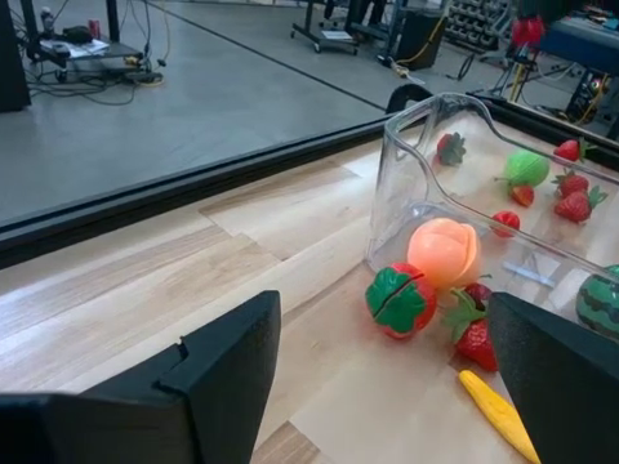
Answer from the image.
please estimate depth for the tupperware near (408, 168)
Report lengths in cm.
26.9 centimetres

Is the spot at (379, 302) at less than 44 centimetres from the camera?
yes

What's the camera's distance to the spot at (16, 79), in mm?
2010 millimetres

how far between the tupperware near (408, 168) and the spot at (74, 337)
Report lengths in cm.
23.3 centimetres

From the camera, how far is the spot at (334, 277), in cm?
33.6 centimetres

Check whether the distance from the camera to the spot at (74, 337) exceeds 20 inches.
no

